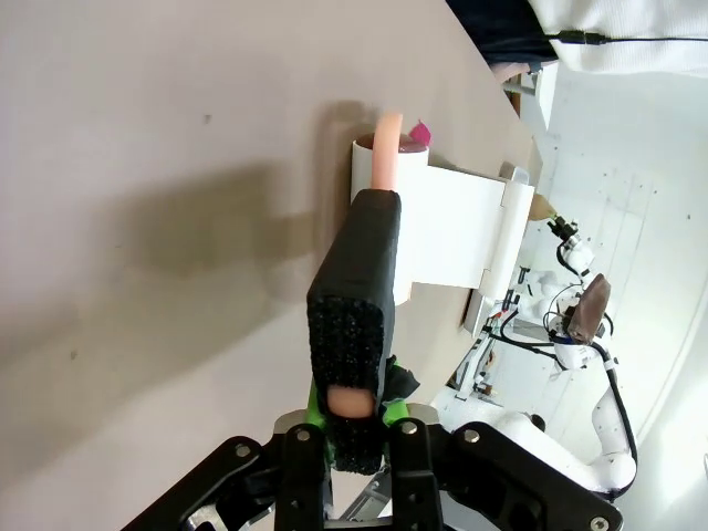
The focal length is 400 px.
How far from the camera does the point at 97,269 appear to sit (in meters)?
0.11

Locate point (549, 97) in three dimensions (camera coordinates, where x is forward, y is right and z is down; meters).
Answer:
(1.285, 0.712, -0.713)

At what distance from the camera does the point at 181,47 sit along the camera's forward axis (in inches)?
4.26

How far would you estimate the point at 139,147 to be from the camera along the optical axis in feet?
0.36

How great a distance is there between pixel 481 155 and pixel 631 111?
4.03 metres

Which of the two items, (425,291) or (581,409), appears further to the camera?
(581,409)

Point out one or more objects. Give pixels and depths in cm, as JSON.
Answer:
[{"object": "handle", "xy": [356, 288], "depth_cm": 10.3}, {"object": "table", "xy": [134, 166], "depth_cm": 11.2}]

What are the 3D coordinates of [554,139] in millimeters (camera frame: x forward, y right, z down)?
(3600, 1992, -1505)

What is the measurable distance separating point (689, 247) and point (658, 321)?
83.4 centimetres

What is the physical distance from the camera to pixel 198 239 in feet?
0.49

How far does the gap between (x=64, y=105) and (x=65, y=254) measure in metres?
0.04

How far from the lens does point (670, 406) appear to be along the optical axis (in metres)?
3.03

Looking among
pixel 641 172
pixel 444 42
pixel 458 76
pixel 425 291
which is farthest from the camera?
pixel 641 172

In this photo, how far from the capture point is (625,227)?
3.37 m

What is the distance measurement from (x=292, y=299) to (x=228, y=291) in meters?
0.05

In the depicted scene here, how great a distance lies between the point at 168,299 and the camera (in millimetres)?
144

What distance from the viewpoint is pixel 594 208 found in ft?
11.47

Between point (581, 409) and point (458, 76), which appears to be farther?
point (581, 409)
